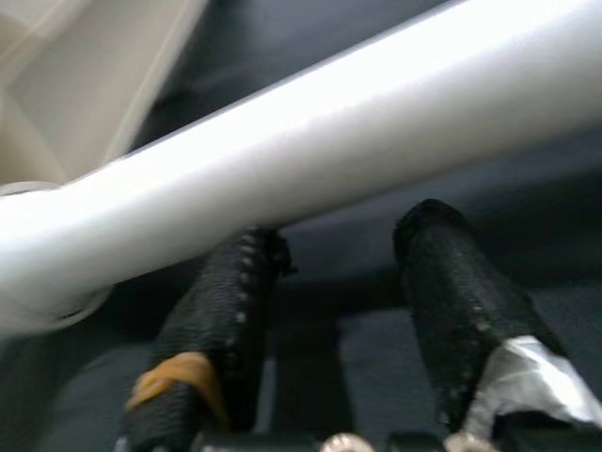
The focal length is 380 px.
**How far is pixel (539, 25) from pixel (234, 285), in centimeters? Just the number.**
7.2

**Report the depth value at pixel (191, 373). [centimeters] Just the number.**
6.3

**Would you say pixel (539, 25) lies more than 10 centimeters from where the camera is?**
no

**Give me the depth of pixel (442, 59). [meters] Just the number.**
0.073

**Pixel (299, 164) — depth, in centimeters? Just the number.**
8.3

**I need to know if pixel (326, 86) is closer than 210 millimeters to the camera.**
yes

